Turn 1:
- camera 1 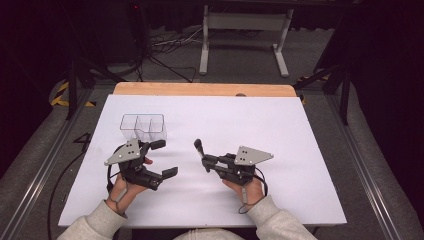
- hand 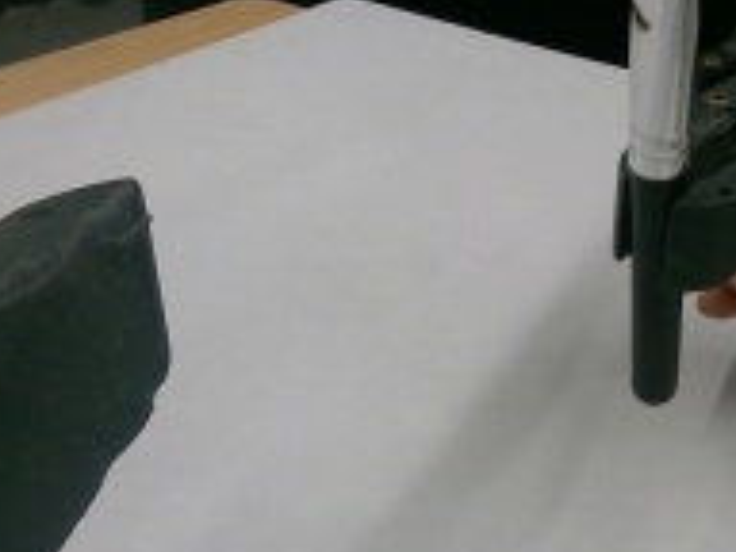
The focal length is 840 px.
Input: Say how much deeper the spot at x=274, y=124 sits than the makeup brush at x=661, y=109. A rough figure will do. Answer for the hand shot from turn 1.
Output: 33 centimetres.
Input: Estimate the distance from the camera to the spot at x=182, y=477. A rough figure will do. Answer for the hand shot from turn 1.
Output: 27 centimetres.
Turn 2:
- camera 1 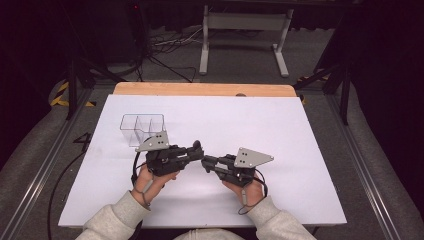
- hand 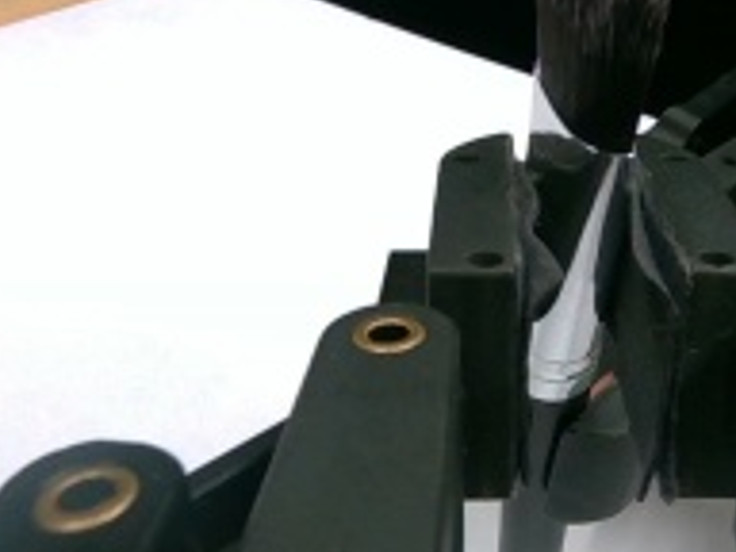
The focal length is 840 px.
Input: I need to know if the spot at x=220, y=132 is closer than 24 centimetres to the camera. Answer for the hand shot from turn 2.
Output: No.
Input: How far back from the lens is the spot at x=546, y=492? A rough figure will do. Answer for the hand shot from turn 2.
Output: 12 centimetres.
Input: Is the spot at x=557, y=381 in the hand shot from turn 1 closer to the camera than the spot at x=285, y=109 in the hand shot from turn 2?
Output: Yes.
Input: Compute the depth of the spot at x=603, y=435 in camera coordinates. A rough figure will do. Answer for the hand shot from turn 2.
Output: 10 centimetres.
